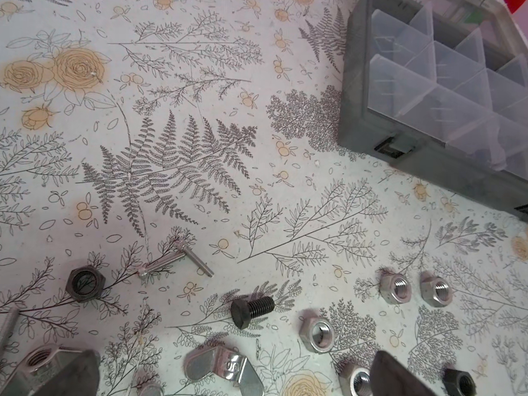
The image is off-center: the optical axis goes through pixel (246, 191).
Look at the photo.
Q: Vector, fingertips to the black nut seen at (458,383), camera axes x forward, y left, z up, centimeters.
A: (14.2, -18.8, -9.3)
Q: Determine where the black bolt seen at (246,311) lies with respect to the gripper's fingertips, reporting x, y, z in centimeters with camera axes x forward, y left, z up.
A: (10.2, -0.5, -2.1)
